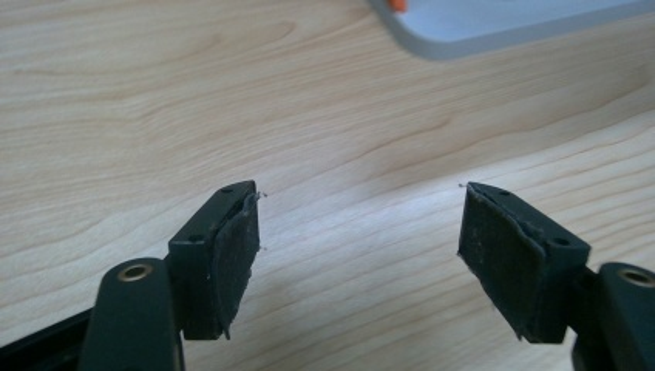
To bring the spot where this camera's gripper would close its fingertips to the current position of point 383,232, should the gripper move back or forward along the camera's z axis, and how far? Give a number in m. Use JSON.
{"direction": "forward", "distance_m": 0.020}

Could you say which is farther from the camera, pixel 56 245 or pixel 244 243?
pixel 56 245

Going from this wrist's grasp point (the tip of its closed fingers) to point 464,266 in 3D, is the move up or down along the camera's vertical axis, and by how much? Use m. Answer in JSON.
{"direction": "down", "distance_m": 0.024}

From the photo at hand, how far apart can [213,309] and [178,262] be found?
0.013 meters

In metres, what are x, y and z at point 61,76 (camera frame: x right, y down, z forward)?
(-0.131, -0.054, 0.164)

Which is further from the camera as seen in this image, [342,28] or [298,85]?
[342,28]

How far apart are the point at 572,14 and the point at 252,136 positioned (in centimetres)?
20.4

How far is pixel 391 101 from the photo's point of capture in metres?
0.169

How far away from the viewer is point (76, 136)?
14.7cm

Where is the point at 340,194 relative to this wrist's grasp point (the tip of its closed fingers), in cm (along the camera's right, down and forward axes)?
(-0.4, -0.4, 2.7)

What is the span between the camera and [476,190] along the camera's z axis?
0.093m

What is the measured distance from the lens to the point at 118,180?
13.8 cm

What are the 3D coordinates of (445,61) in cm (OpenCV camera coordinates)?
(6.6, -7.0, 18.6)

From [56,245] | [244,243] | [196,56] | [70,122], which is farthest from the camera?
[196,56]

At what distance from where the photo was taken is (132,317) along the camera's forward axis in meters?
0.054

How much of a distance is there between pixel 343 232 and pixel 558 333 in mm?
76

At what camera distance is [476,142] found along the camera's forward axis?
0.520 ft

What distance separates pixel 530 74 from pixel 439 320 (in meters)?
0.148

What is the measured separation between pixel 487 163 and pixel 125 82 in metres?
0.178

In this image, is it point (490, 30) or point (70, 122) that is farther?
point (490, 30)

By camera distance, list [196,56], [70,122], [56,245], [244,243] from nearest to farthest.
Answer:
[244,243] < [56,245] < [70,122] < [196,56]

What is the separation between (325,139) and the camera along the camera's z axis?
0.507 feet

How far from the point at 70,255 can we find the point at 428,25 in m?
0.200

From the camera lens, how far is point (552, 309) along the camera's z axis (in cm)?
7.0

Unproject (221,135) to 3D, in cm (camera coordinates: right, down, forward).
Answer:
(-4.8, -2.3, 15.2)

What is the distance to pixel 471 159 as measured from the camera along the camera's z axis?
154mm

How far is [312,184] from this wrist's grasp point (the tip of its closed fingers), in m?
0.034
